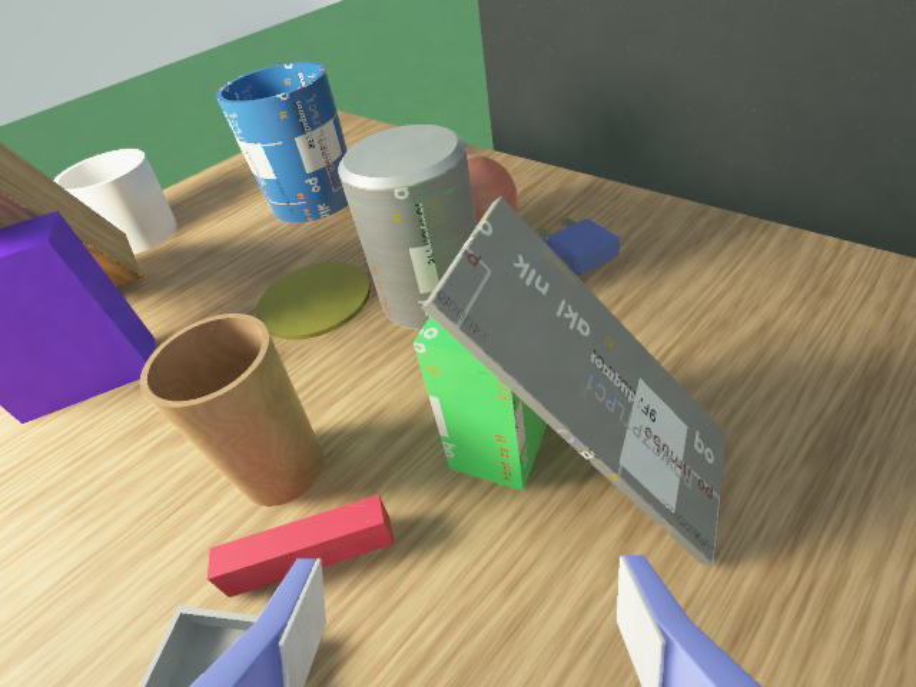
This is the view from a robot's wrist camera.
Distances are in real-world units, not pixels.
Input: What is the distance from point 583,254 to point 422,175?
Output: about 5.3 in
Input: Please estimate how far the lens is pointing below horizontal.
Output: about 44 degrees
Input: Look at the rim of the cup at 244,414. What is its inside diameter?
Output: about 1.9 in
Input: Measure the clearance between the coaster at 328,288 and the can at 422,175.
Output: about 0.5 in
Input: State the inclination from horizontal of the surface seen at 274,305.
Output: about 0 degrees
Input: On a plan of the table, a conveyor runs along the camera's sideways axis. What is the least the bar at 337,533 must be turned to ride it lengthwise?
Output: about 15 degrees
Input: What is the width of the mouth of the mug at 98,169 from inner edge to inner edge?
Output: about 2.7 in
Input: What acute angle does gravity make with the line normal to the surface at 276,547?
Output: about 1 degree
